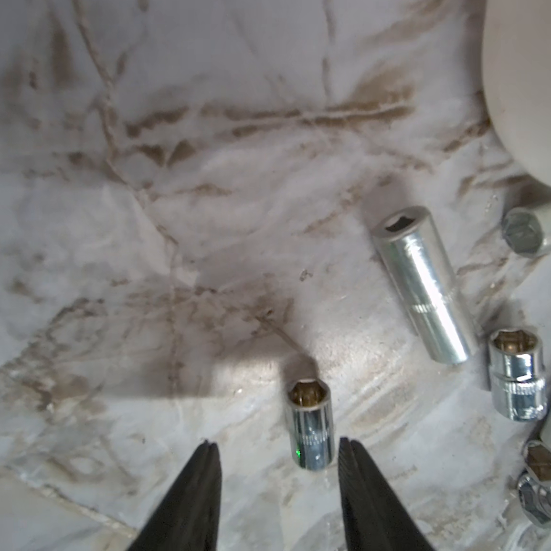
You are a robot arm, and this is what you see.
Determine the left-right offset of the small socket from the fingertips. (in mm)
right 10 millimeters
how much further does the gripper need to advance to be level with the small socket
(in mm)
11 millimeters
